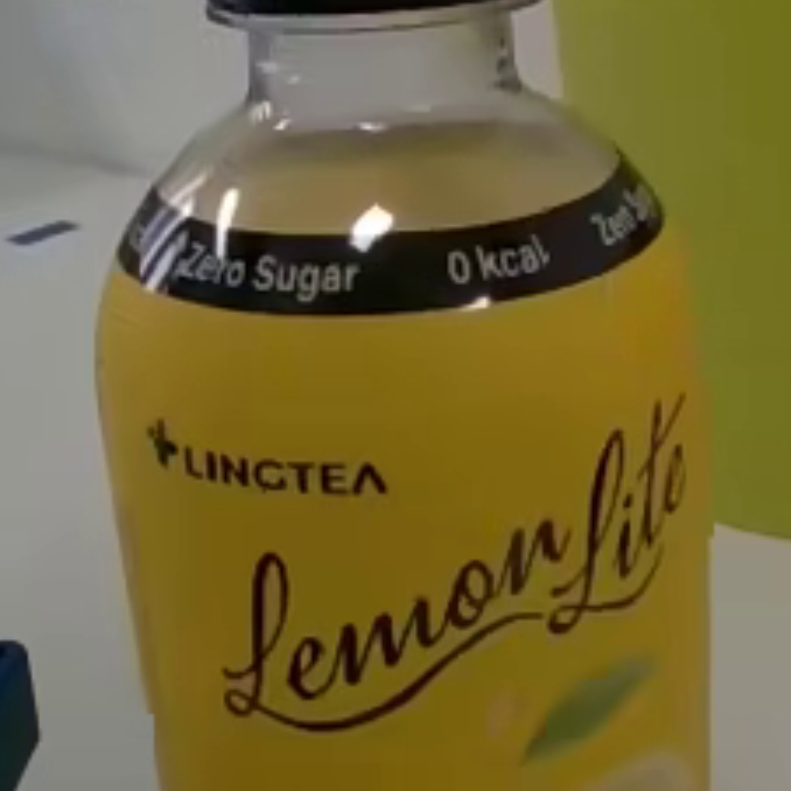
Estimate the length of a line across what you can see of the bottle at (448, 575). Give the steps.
True size: about 5.8 cm
Opposite edges: (129, 599), (708, 556)
Size in the image = sqrt((708 - 129)^2 + (599 - 556)^2) = 581 px
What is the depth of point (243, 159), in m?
0.125
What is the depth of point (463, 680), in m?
0.123
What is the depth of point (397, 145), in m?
0.123
